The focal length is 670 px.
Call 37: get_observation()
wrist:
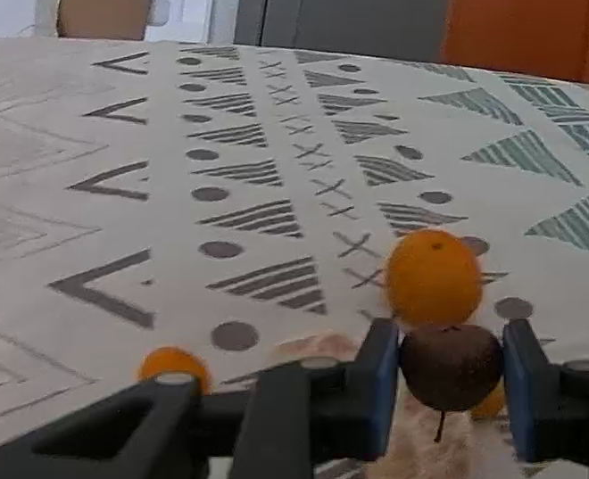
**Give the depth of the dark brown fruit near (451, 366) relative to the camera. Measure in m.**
0.130

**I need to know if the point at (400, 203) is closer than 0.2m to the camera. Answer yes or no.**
no

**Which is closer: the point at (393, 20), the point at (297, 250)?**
point at (297, 250)

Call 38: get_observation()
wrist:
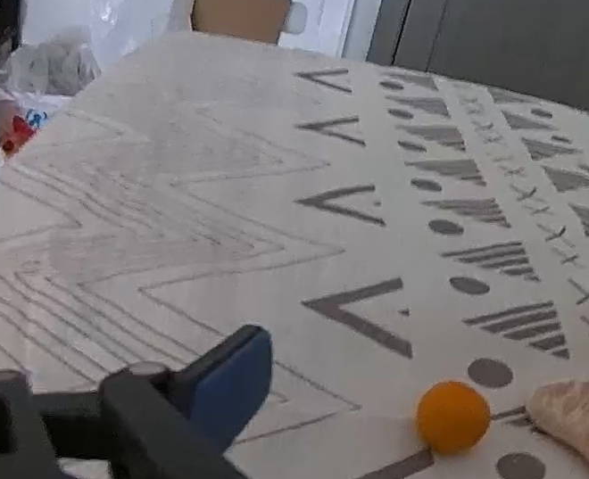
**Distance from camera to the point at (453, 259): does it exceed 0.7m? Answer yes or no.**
no

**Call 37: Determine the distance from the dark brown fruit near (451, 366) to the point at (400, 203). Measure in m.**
0.219

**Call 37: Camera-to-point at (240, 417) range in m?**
0.099

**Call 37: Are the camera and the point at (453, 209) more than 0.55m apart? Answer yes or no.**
no

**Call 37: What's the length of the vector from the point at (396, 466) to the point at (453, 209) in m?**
0.181

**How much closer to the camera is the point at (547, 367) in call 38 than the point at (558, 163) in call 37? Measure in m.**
0.152

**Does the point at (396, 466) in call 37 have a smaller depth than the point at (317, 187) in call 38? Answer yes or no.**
yes

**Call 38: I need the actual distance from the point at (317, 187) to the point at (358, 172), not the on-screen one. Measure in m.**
0.031

